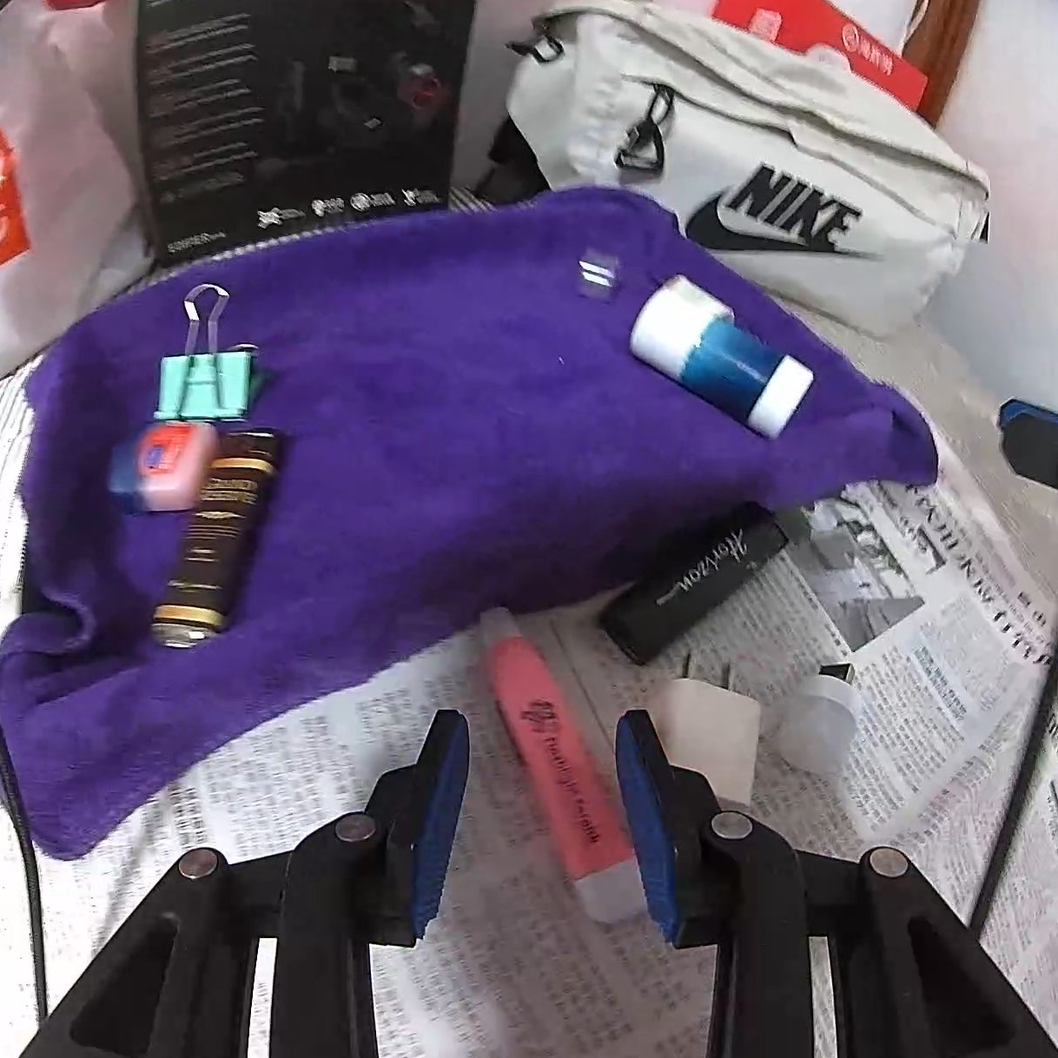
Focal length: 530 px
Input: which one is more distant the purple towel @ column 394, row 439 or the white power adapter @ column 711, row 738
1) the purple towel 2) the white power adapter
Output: 1
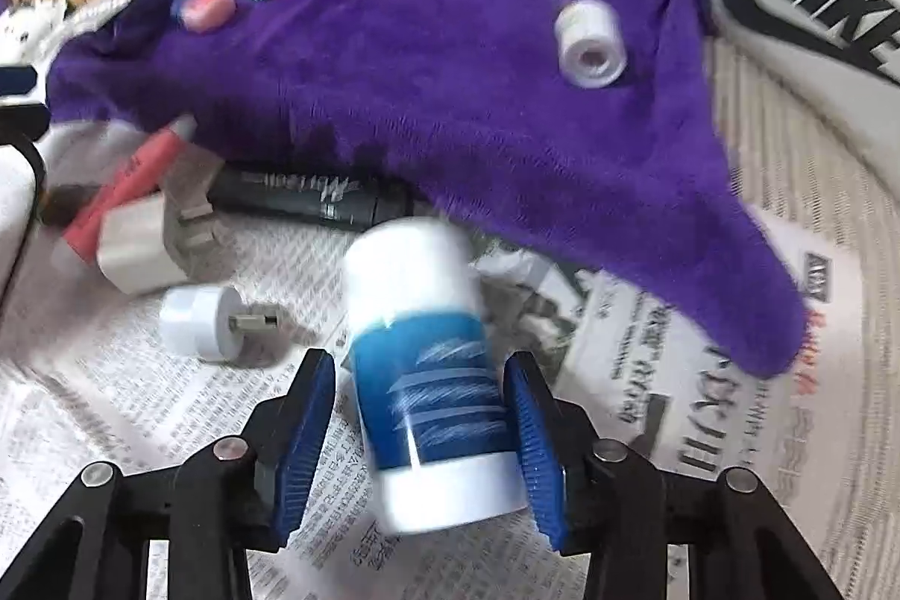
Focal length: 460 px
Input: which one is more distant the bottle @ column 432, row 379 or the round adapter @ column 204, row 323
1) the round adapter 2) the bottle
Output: 1
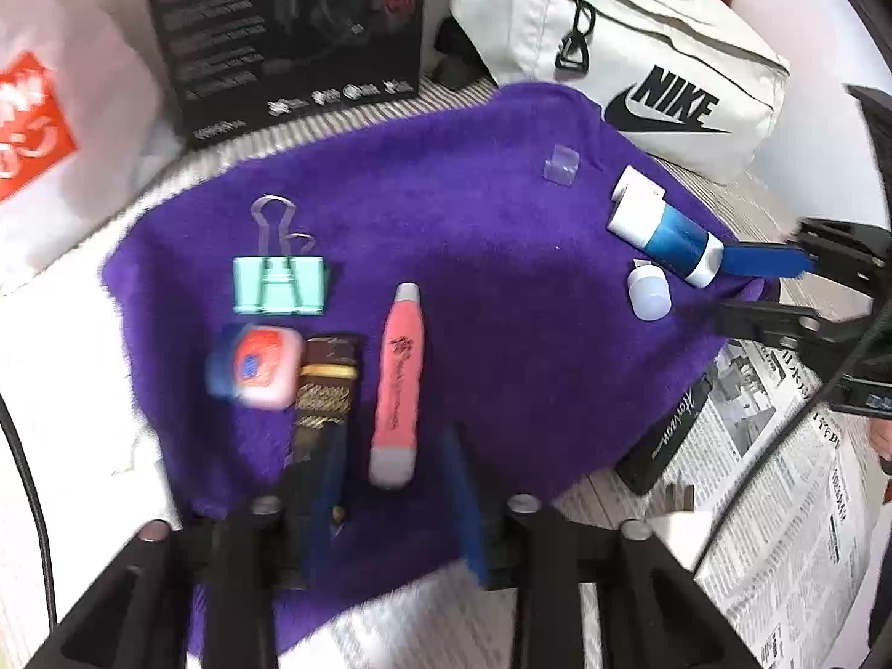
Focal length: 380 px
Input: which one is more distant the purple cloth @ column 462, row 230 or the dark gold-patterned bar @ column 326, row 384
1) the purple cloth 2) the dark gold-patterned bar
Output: 1
